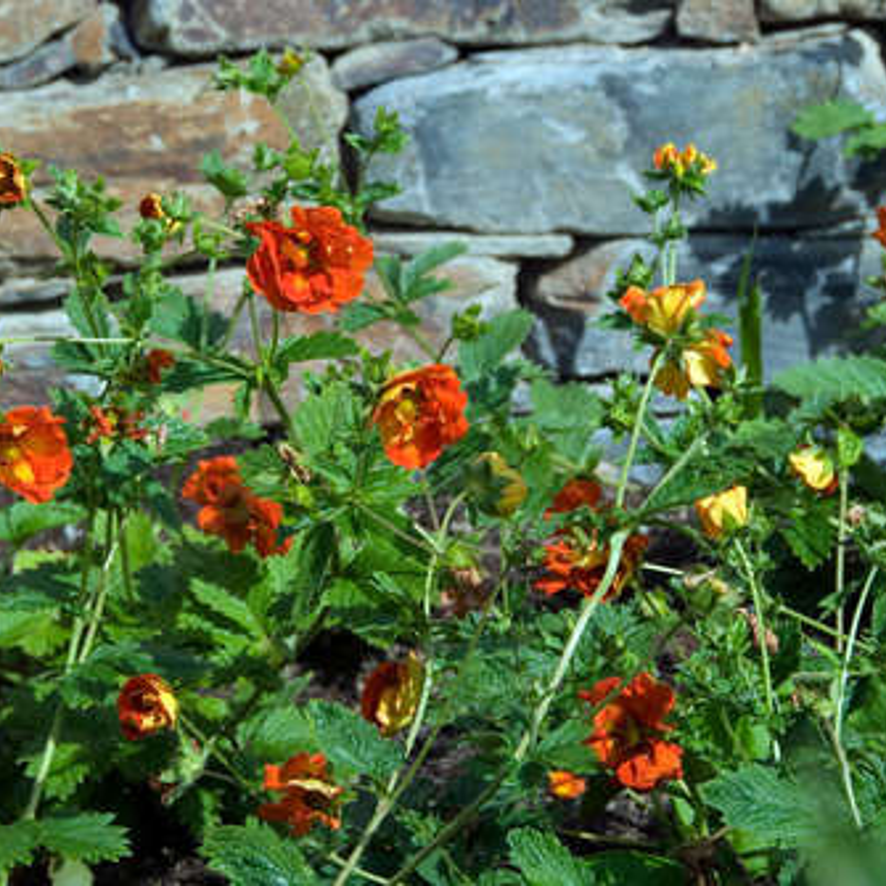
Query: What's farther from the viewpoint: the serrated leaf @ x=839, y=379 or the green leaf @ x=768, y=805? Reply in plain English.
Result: The serrated leaf is further.
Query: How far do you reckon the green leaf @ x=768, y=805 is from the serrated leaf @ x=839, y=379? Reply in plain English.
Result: It comes to 35.3 centimetres.
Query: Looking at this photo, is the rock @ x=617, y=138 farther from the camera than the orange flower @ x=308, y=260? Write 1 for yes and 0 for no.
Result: 1
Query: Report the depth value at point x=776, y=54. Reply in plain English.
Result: 108.0 centimetres or so.
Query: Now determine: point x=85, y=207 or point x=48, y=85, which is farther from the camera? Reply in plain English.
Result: Point x=48, y=85, it's more distant.
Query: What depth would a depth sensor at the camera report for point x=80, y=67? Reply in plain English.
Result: Around 106.4 centimetres.
